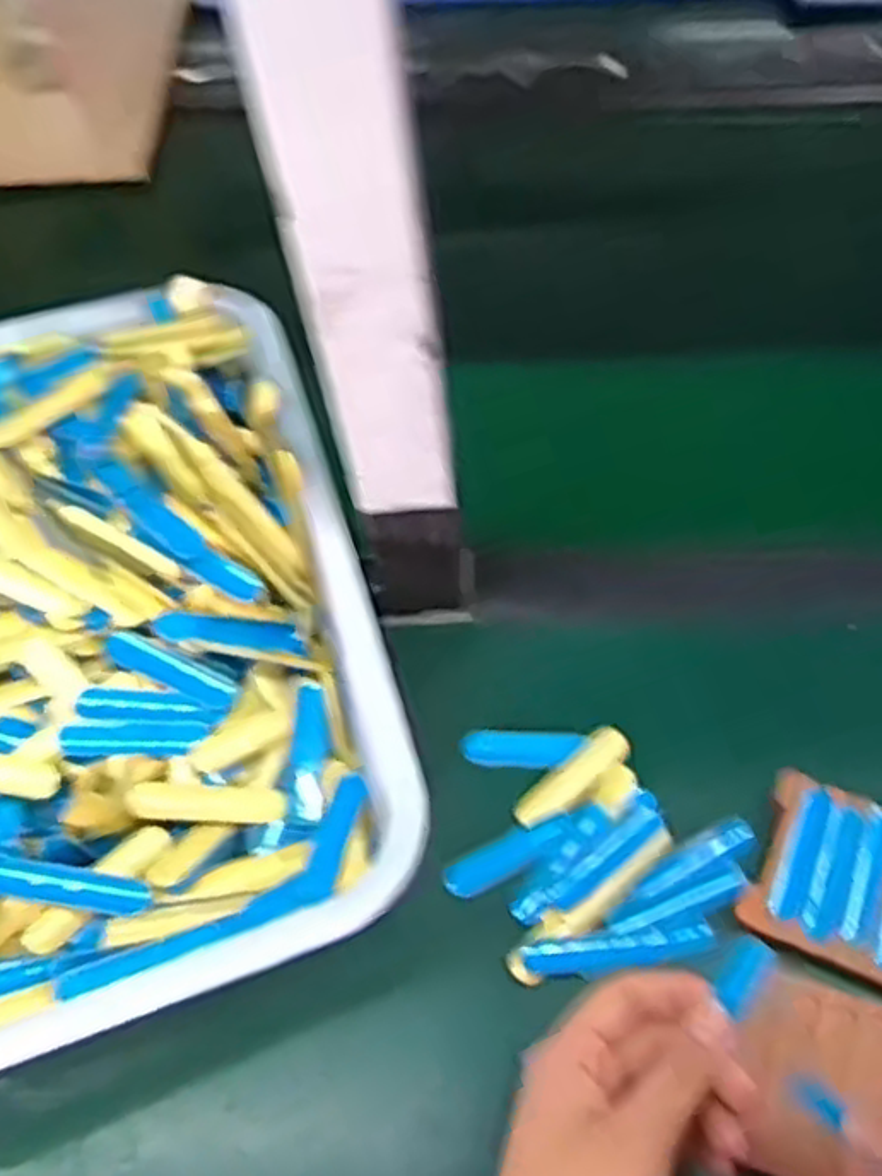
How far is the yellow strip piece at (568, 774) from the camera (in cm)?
49.0
